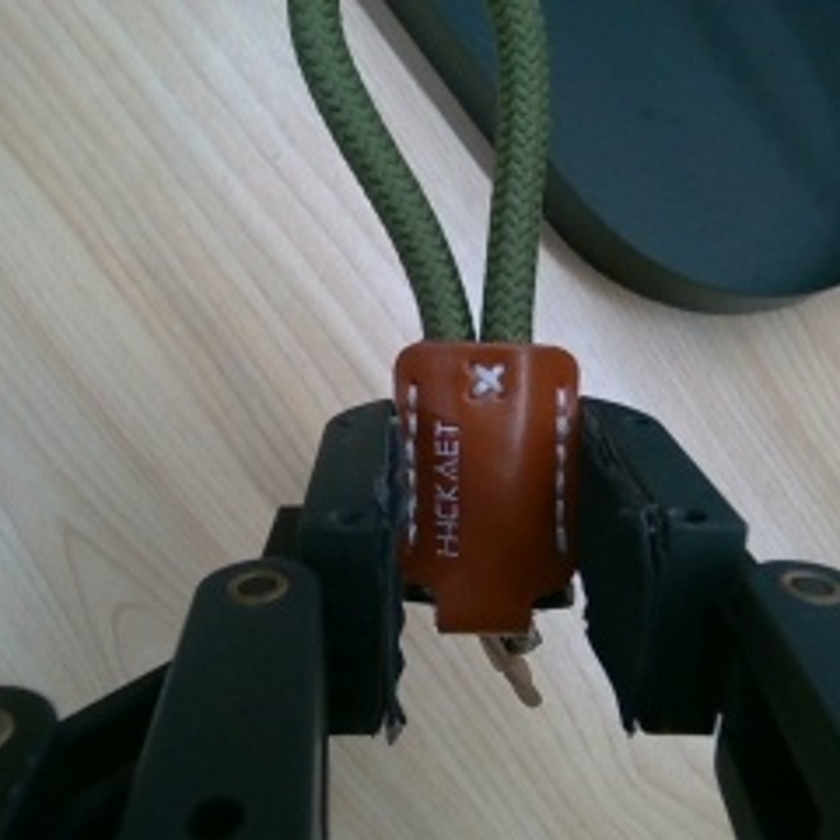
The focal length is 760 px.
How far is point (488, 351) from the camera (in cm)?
9.4
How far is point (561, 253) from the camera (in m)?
0.254
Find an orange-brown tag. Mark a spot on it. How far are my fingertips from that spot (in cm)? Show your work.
Where the fingertips would meet: pixel (482, 463), depth ≈ 11.2 cm
Orange-brown tag: pixel (488, 393), depth ≈ 9.4 cm
Forward = object depth − fingertip depth = 9.4 − 11.2 = -1.8 cm
Right of the fingertips ≈ -0.1 cm
Down from the fingertips ≈ -1.0 cm
Straight-line distance = √(forward² + right² + down²) = √((-1.8)² + (-0.1)² + (-1.0)²) = 2.1 cm
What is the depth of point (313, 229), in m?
0.249
